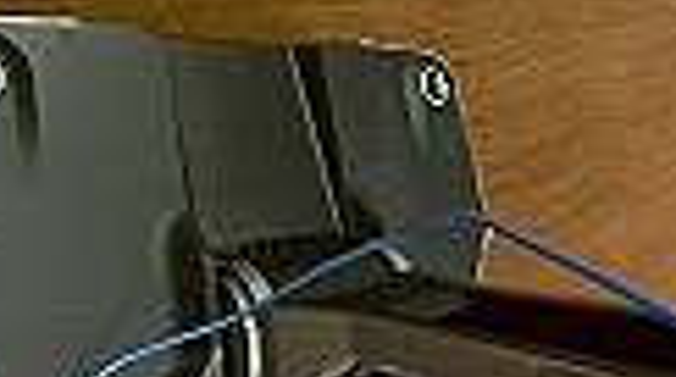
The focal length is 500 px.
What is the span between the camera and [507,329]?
310 mm

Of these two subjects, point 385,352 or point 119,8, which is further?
point 119,8

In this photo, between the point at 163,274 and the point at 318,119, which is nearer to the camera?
the point at 163,274

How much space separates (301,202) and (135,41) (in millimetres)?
249

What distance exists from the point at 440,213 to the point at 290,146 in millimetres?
212

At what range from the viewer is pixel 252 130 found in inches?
22.43

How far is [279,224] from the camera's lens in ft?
1.824

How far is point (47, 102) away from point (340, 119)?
31.5 cm

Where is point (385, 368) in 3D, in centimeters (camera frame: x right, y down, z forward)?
(2.5, 10.0, 29.0)

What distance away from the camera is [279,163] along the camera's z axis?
578mm

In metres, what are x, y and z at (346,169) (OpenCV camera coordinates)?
(0.009, -0.023, 0.590)

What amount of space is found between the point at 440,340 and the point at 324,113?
15.27 inches

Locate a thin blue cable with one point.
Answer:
(385,246)

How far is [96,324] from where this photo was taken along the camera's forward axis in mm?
413

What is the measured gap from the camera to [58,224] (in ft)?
1.348

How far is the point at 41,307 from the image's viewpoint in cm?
39.6

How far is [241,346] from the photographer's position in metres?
0.410

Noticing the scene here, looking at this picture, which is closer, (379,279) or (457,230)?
(379,279)
